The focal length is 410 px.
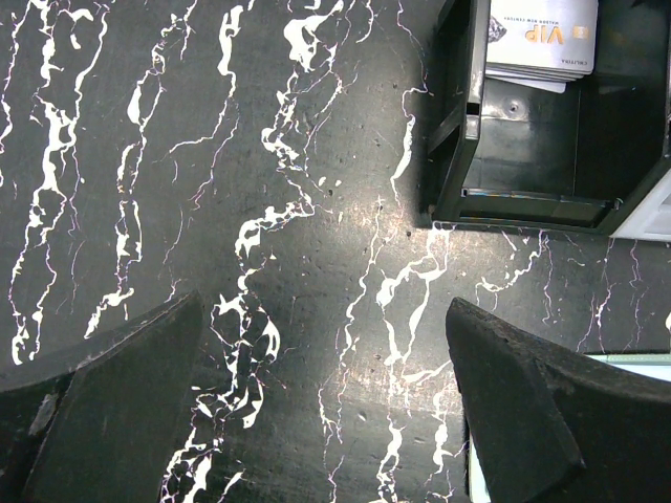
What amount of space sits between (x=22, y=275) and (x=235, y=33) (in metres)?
0.234

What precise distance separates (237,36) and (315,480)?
0.327 meters

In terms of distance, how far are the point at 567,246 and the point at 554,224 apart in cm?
4.3

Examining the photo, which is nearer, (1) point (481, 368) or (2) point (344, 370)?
(1) point (481, 368)

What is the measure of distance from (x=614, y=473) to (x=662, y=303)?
1.015 ft

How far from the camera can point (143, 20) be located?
0.975 feet

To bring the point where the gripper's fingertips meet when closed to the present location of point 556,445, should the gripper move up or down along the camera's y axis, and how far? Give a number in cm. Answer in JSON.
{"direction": "down", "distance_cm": 1.7}

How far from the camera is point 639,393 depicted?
0.211 feet

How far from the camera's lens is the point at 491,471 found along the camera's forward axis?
0.107 metres

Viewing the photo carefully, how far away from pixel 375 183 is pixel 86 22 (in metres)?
0.242

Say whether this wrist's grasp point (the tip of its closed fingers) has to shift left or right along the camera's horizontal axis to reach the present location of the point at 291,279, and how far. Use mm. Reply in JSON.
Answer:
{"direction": "left", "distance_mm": 24}

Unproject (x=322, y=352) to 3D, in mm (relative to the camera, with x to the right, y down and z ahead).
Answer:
(-4, 70, 295)

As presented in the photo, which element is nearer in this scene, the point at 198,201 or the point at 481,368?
the point at 481,368

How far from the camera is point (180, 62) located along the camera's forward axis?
0.297 meters

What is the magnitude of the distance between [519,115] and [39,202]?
1.162 ft

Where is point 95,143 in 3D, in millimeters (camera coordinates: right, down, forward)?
(-168, -81, 295)

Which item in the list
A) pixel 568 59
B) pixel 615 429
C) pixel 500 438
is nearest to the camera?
pixel 615 429

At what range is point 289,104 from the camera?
29.7cm

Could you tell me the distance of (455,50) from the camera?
284 millimetres

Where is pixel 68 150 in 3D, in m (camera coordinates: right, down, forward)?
(-0.188, -0.075, 0.295)

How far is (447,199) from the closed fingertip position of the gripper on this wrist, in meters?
0.136

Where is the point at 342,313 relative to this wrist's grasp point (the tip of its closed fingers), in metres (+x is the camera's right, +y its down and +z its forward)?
(0.012, 0.024, 0.146)

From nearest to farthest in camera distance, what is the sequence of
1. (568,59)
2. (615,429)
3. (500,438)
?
(615,429) → (500,438) → (568,59)

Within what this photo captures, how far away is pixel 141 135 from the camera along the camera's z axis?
0.970 ft

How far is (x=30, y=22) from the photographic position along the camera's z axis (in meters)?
0.296

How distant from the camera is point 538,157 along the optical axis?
29.7 centimetres
